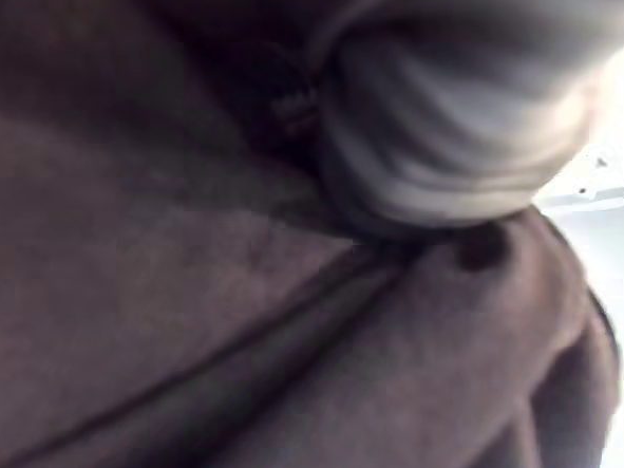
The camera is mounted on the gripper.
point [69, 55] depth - 79 mm
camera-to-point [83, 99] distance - 79 mm
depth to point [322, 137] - 70 mm
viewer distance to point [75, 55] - 79 mm
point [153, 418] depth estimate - 57 mm
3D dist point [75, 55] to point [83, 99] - 11 mm
